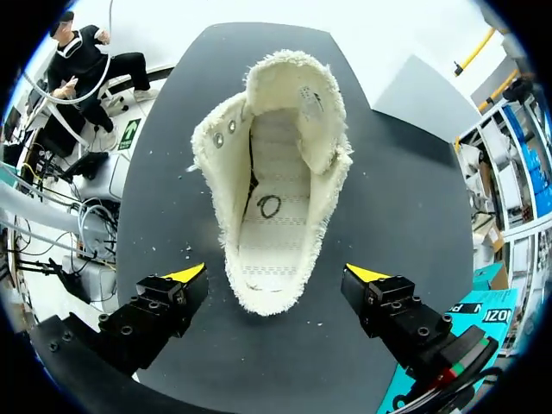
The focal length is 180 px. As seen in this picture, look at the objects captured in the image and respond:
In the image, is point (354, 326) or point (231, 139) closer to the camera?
point (231, 139)

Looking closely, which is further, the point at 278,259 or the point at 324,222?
the point at 278,259

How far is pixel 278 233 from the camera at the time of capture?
0.176 meters

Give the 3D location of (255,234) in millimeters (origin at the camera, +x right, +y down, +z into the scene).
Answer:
(-21, 28, 174)

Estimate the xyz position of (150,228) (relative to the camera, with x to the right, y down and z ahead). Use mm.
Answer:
(-143, 27, 168)

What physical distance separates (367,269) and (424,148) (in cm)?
27.3

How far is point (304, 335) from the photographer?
0.160 meters

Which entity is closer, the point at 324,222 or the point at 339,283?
the point at 324,222

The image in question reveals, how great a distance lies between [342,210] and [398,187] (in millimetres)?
109

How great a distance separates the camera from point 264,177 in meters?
0.189

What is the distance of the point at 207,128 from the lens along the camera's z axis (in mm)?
100

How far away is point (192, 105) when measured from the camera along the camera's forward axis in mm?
216

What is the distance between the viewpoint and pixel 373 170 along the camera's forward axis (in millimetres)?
224

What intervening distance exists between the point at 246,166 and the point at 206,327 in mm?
173

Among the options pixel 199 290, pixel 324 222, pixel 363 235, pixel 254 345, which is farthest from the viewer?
pixel 363 235

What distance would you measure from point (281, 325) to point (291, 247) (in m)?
0.086

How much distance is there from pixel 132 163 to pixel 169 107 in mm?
101

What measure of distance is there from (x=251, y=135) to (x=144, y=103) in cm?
160.6

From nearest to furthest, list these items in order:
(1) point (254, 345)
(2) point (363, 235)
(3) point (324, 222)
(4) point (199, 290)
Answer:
1. (4) point (199, 290)
2. (3) point (324, 222)
3. (1) point (254, 345)
4. (2) point (363, 235)

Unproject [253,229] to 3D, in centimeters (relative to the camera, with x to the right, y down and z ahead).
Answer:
(-2.3, 2.4, 17.5)

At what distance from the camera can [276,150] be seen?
203mm

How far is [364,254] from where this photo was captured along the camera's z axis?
7.55 inches

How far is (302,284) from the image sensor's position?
0.133m
